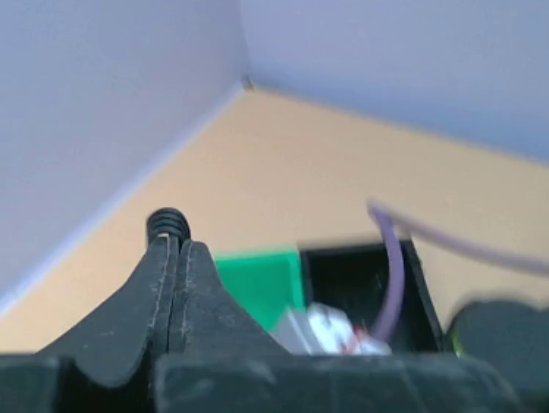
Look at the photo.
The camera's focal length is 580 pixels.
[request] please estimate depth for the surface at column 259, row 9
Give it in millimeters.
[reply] 919
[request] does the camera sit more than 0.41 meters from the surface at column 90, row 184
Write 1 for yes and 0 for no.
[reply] 1
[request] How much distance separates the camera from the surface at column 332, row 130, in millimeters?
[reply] 938
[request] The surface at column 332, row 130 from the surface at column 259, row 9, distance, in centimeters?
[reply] 22.7
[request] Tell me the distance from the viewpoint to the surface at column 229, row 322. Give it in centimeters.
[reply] 8.9
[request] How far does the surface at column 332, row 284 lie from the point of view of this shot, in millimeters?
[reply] 665
